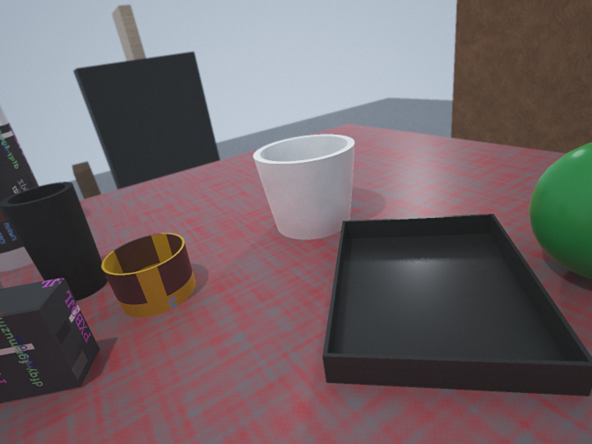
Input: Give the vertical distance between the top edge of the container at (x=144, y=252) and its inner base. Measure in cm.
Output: 2.2 centimeters
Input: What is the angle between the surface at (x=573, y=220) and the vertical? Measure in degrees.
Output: 13 degrees
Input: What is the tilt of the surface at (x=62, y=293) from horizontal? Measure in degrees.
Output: 90 degrees
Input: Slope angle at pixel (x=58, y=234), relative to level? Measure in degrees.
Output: 88 degrees
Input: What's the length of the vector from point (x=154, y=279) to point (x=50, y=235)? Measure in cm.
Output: 6.9 centimeters
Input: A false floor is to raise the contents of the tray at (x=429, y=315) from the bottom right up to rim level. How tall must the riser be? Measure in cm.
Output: 1.3 centimeters
